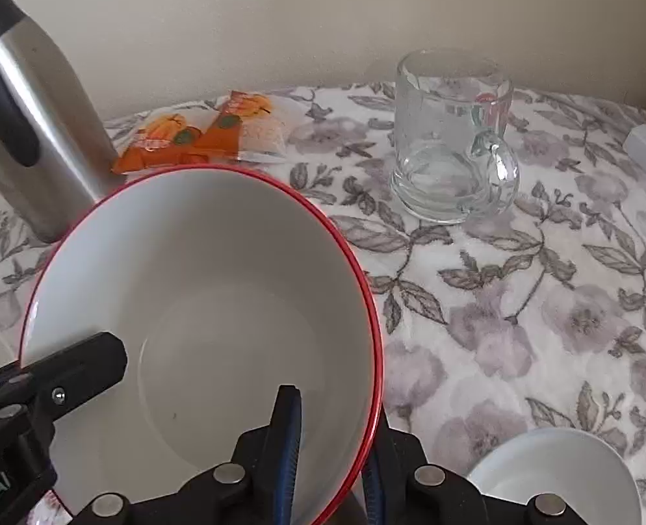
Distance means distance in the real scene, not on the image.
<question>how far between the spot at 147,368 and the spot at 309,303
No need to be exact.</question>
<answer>approx. 7 centimetres</answer>
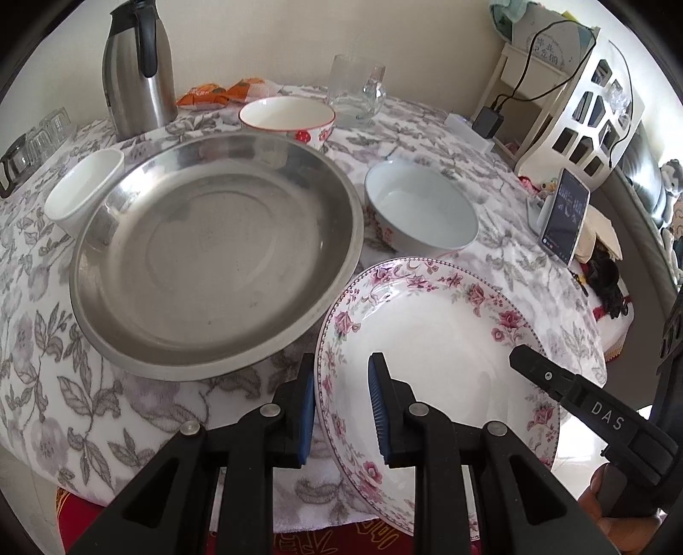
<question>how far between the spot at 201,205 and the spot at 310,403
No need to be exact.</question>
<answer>approx. 20 centimetres</answer>
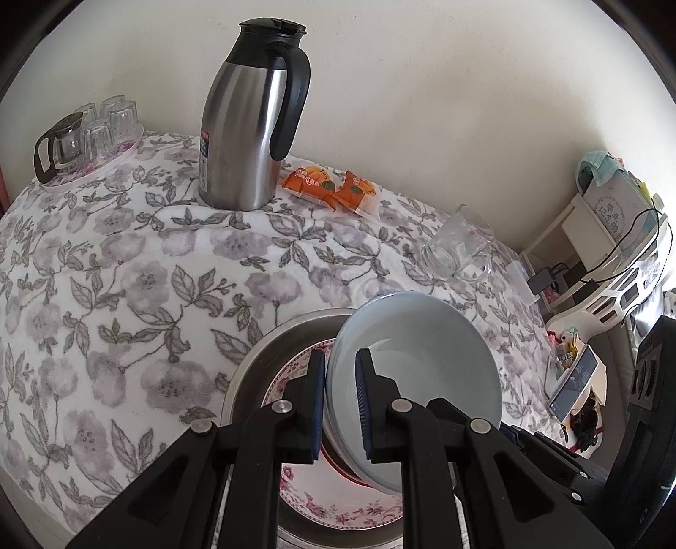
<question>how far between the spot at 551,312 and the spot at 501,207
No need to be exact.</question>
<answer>approx. 32 centimetres</answer>
